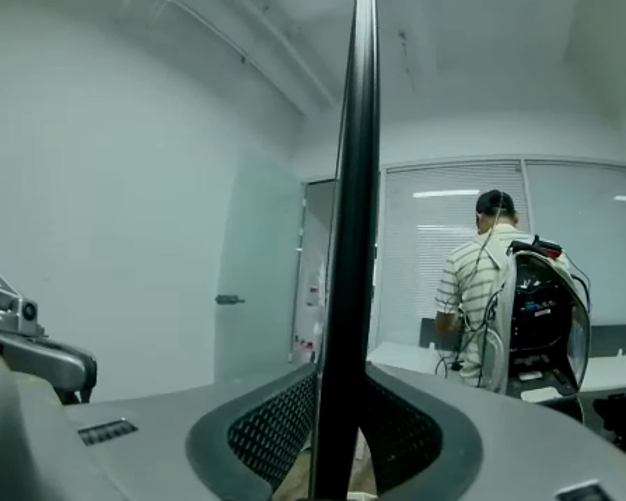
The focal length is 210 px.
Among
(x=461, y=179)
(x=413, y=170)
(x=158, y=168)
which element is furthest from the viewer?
(x=413, y=170)

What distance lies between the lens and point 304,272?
237.0 cm

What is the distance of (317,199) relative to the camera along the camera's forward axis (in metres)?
2.296

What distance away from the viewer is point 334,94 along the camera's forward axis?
2.203 m

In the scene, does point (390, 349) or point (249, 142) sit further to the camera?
point (249, 142)

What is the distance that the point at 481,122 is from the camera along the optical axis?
1375mm

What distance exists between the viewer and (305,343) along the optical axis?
2317mm

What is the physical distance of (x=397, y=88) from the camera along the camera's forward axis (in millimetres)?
1838

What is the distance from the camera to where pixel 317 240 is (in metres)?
2.310

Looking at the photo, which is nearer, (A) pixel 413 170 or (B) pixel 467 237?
(B) pixel 467 237

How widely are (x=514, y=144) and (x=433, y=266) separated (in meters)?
1.279

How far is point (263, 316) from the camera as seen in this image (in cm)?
196.2

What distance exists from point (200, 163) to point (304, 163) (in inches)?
46.41

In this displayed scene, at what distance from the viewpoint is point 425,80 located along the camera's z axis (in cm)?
166.2

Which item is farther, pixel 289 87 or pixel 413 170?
pixel 289 87

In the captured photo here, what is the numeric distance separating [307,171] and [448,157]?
4.786ft

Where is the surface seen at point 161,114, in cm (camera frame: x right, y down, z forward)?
(-112.8, -99.3, 125.9)

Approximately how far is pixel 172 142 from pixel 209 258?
0.920 metres

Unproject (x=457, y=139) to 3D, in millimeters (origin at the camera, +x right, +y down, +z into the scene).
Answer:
(1244, -1002, 1498)

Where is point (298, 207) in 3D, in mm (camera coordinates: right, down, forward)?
(-156, -465, 2298)

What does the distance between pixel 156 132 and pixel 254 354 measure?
6.512 feet

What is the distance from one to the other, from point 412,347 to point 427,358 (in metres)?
0.274

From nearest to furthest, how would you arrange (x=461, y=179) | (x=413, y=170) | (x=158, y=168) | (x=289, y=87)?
(x=158, y=168) < (x=461, y=179) < (x=413, y=170) < (x=289, y=87)
